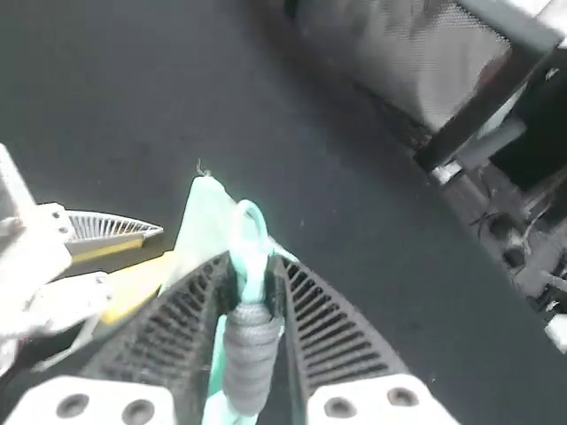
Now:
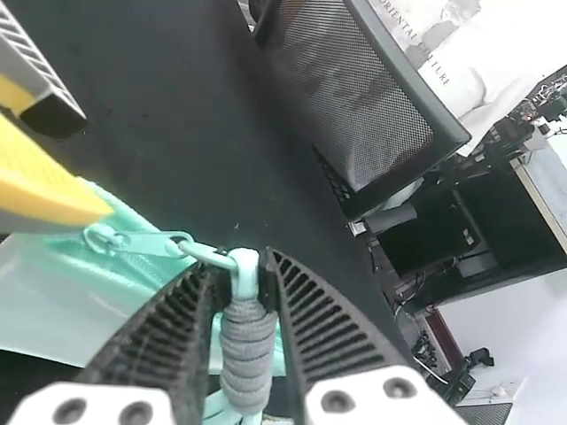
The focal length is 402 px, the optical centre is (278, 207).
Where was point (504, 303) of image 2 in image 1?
out of view
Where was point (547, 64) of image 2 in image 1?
out of view
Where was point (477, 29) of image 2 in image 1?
out of view
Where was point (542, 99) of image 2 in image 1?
out of view
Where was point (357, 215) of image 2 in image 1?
[446, 156]
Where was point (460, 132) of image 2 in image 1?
[544, 35]
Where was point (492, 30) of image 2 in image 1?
out of view
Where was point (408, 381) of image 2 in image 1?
on the gripper
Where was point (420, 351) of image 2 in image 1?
[563, 272]
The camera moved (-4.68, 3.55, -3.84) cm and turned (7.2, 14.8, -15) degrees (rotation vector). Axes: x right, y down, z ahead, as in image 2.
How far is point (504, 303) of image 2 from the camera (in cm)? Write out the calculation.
Same point in image 1: out of view, so can't triangulate
Estimated depth ~ 142.0 cm
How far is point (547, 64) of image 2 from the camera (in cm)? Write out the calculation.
Same point in image 1: out of view, so can't triangulate
Estimated depth ~ 68.2 cm
